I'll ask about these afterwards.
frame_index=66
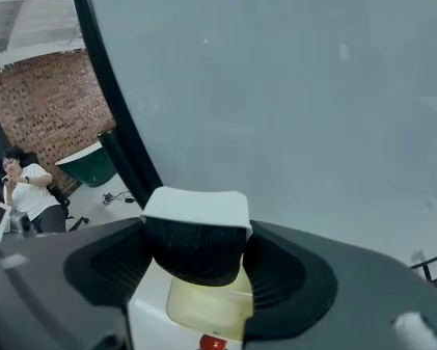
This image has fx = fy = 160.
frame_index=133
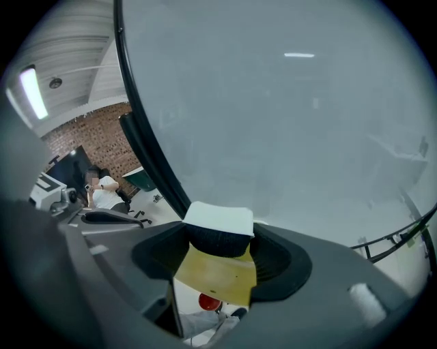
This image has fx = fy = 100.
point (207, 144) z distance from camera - 0.3ft
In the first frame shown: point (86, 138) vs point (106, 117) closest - Point (86, 138)
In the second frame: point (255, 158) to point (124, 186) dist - 9.9ft
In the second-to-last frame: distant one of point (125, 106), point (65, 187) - Point (65, 187)
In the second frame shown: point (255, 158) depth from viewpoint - 0.3ft
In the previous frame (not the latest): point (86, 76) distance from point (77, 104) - 2.1ft
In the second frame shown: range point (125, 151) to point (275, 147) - 10.4ft
